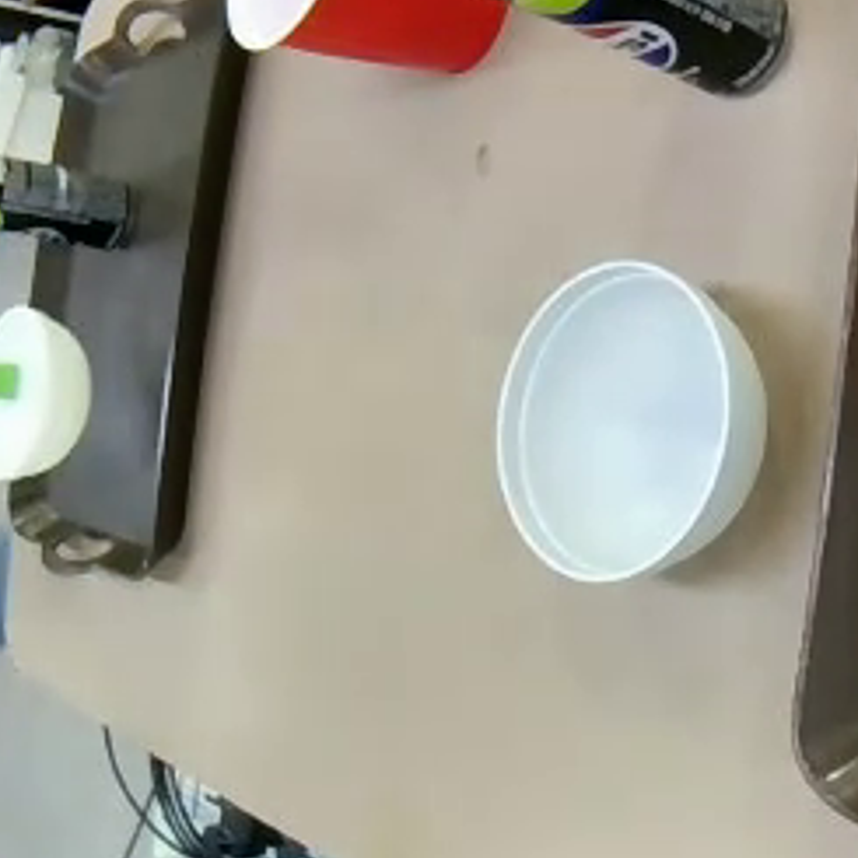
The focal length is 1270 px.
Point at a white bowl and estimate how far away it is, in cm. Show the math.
Position in the image: (632, 429)
Edges: (632, 264), (632, 576)
Apparent size = 576 - 264 = 312 px
Real size ≈ 11.2 cm
Distance = focal length * real size / apparent size = 1270 * 11.2 / 312 = 45.6 cm
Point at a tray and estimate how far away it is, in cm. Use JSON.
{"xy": [155, 124], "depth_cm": 80.7}
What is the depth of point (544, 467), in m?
0.483
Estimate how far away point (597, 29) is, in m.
0.403
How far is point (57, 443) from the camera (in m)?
0.816
